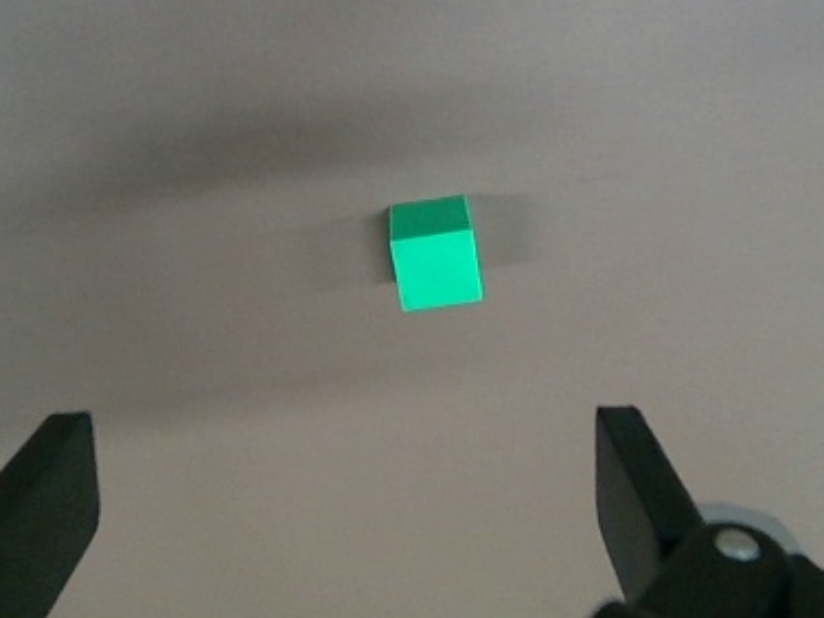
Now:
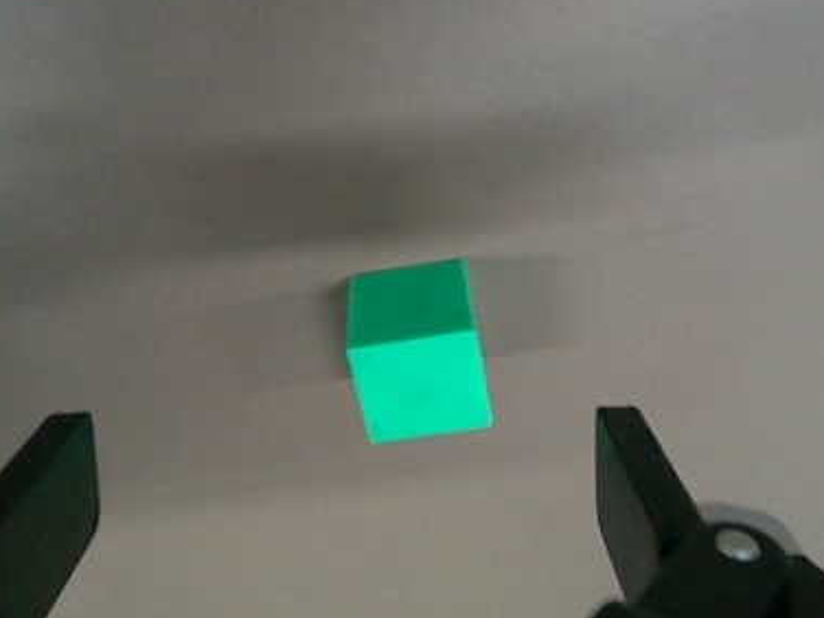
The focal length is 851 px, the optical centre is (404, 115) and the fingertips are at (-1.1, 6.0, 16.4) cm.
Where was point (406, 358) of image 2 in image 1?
[426, 249]
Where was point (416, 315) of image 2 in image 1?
[432, 223]
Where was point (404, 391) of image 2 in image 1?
[425, 273]
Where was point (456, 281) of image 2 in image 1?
[460, 206]
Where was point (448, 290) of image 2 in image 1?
[454, 210]
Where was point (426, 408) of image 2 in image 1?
[439, 285]
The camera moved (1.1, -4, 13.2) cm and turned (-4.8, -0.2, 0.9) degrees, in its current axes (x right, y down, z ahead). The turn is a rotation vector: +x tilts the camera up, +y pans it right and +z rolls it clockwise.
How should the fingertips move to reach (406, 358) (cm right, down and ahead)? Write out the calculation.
Match in image 1: (426, 249)
Lens distortion: small
Corrected for the turn = (426, 249) rotated by (4.8, 0.2, -0.9) degrees = (430, 176)
Parallax in y = 176 - 358 = -182 px
Pixels from centre = 176 - 115 = 61 px
Depth = (focal length * move down - pixels from centre * move ahead) / parallax = (851 * (-4) - 61 * 13.2) / (-182) = (-3404 - 805.2) / (-182) = -4209.2 / (-182) = 23.1 cm
Right of the camera = (x - centre x) * depth / focal length = (406 - 404) * 23.1 / 851 = 0.1 cm
Down from the camera = (y - centre y) * depth / focal length = (358 - 115) * 23.1 / 851 = 6.6 cm
Offset = (right, down, depth) - fingertips = (0.1, 6.6, 23.1) - (-1.1, 6.0, 16.4) = (1.2, 0.6, 6.7) cm
Between the fingers? no
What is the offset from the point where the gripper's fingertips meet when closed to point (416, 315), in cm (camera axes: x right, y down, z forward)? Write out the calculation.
Match in image 1: (432, 223)
Lens distortion: small
Corrected for the turn = (432, 223) rotated by (4.8, 0.2, -0.9) degrees = (436, 151)
Parallax in y = 151 - 315 = -164 px
Pixels from centre = 151 - 115 = 36 px
Depth = (focal length * move down - pixels from centre * move ahead) / parallax = (851 * (-4) - 36 * 13.2) / (-164) = (-3404 - 475.2) / (-164) = -3879.2 / (-164) = 23.7 cm
Right of the camera = (x - centre x) * depth / focal length = (416 - 404) * 23.7 / 851 = 0.3 cm
Down from the camera = (y - centre y) * depth / focal length = (315 - 115) * 23.7 / 851 = 5.6 cm
Offset = (right, down, depth) - fingertips = (0.3, 5.6, 23.7) - (-1.1, 6.0, 16.4) = (1.4, -0.4, 7.3) cm
Between the fingers? no
